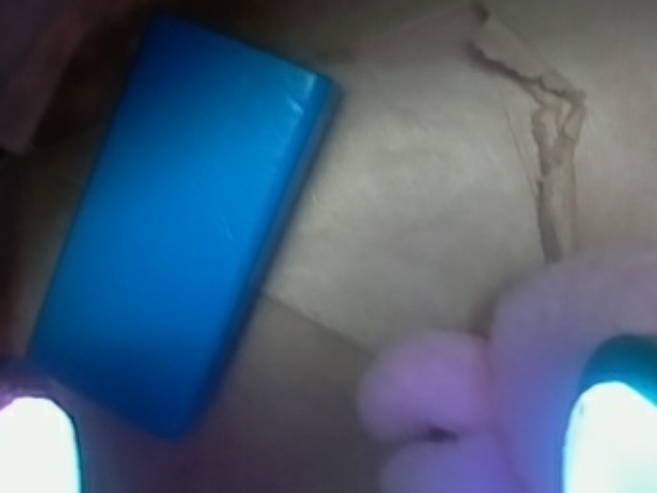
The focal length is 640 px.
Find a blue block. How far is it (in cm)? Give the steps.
Pixel: (186, 219)
Endpoints: (100, 403), (253, 47)
Size in the image = sqrt((253 - 100)^2 + (403 - 47)^2) = 387 px
Real size ≈ 6.5 cm
Distance = focal length * real size / size in the image = 640 * 6.5 / 387 = 10.7 cm
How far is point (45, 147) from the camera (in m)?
0.12
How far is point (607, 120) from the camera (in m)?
0.11
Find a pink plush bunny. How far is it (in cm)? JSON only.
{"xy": [536, 350], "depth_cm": 8.7}
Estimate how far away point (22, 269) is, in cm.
12.3
